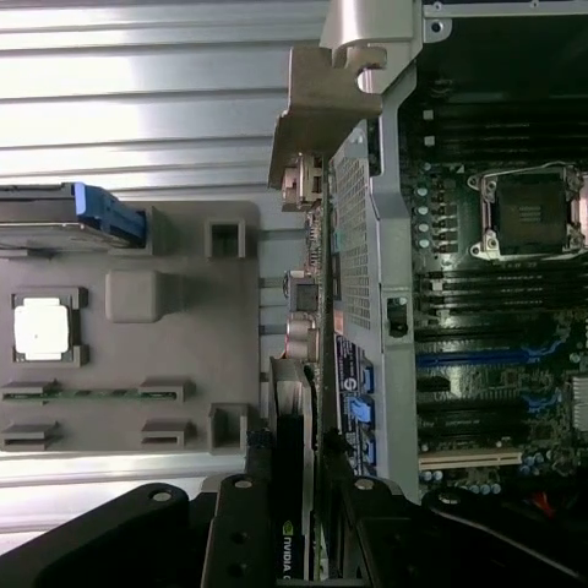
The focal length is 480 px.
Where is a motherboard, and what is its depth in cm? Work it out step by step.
Position in the image: (537, 201)
Opposite edges: (533, 104), (533, 484)
Apparent size = 484 − 104 = 380 px
Real size ≈ 31.2 cm
Distance from the camera = focal length × real size / apparent size = 480 × 31.2 / 380 = 39.4 cm
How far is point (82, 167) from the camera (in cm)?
40.4
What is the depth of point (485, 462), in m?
0.387
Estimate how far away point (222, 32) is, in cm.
40.0
